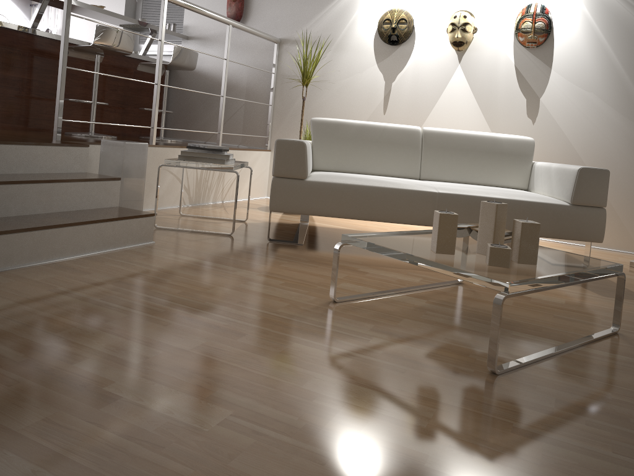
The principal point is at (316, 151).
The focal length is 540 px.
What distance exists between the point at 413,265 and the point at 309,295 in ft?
2.83

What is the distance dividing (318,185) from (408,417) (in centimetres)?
173

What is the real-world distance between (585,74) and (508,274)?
113 inches

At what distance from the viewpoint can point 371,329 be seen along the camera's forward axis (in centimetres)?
175

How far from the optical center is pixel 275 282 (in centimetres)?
219

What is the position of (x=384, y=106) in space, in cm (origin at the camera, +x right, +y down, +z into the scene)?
(57, -38, 461)

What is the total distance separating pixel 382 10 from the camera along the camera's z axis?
4.63 m

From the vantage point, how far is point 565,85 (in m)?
3.99

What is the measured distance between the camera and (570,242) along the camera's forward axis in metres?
3.95

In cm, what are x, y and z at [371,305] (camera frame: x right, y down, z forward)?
(20, 57, 200)

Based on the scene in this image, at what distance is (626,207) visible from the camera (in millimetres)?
3798

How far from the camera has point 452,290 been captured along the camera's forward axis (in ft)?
7.62

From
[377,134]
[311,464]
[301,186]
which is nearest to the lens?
[311,464]

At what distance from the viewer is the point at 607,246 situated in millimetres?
3844

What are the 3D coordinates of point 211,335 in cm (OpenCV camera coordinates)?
(-31, 53, 157)

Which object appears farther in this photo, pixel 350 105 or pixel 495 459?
pixel 350 105

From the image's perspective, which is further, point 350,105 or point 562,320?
point 350,105

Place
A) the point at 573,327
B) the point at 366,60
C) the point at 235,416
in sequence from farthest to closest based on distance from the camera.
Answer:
the point at 366,60, the point at 573,327, the point at 235,416

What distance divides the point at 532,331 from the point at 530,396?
0.55 m

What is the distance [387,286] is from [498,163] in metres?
1.52

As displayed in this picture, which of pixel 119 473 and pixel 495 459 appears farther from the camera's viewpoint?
pixel 495 459

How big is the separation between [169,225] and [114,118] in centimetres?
217

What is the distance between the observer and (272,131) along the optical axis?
5.09m
